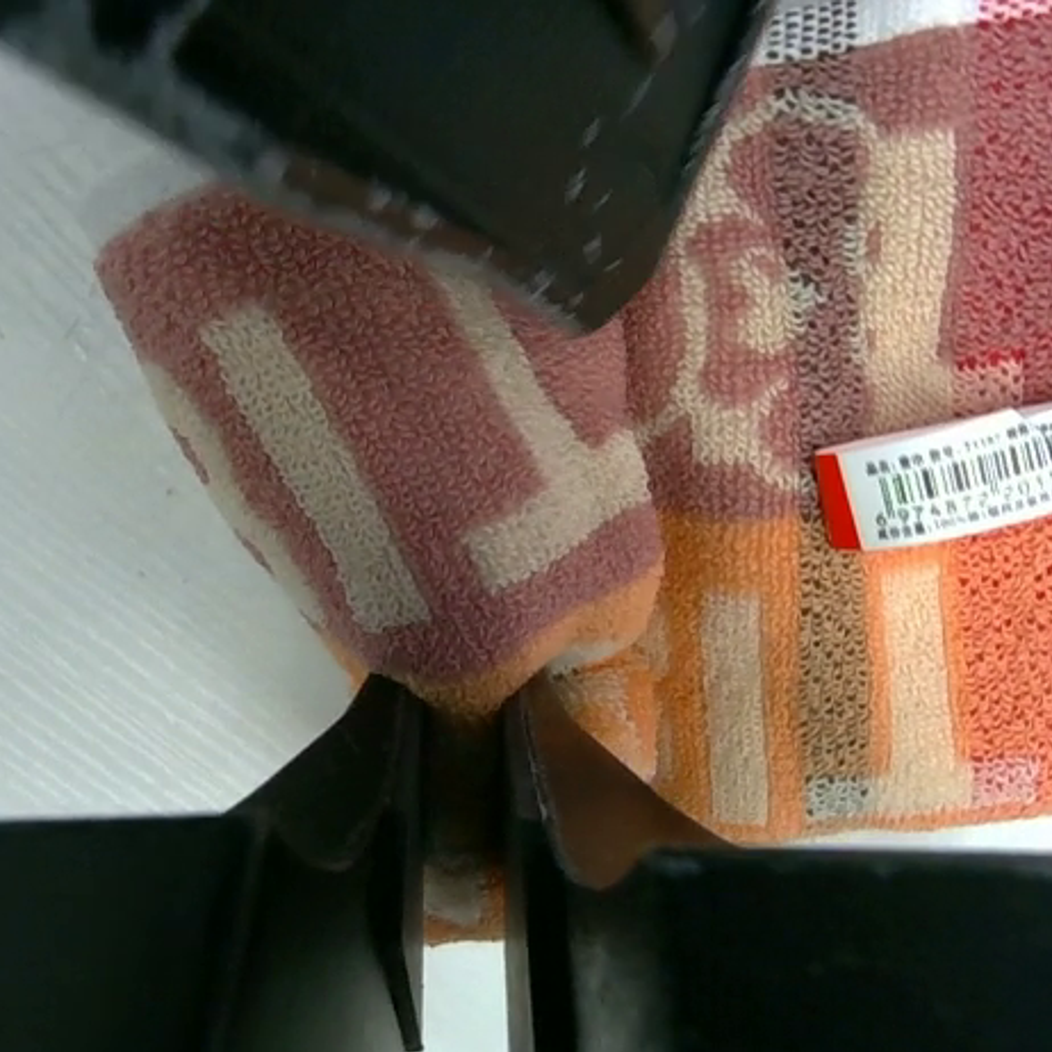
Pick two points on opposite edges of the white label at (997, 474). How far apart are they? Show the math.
Real size ≈ 1.6 cm
Edges: (985, 417), (1008, 524)
Size in the image = √((1008 − 985)² + (524 − 417)²) = 109 px
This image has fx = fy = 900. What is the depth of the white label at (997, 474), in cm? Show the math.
Depth = focal length × real size ÷ size in the image = 900 × 1.6 ÷ 109 = 13.2 cm
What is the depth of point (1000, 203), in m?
0.119
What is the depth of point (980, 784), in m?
0.140
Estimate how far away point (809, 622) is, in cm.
13.3
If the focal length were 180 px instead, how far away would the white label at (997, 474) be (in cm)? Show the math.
Depth = focal length × real size ÷ size in the image = 180 × 1.6 ÷ 109 = 2.6 cm
